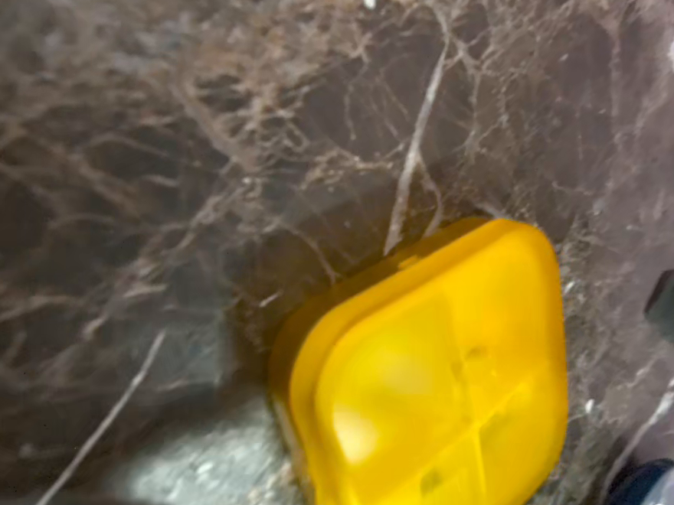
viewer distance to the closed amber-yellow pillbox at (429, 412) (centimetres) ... 10.3
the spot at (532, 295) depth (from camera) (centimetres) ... 11.5
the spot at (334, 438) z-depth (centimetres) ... 9.2
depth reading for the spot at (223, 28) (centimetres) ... 9.0
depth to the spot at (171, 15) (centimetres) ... 8.5
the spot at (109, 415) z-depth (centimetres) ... 8.9
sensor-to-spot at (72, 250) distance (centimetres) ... 8.3
